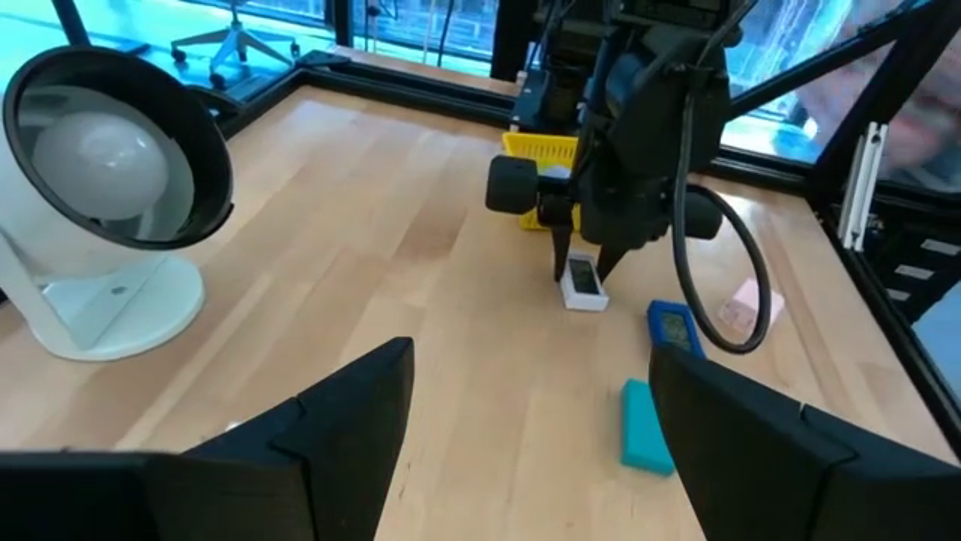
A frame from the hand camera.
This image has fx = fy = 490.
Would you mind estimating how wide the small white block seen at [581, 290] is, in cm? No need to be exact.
4 cm
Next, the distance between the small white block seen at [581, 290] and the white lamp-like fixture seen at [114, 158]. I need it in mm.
337 mm
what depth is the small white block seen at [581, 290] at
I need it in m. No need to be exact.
0.42 m
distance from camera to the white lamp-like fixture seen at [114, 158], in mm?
258 mm
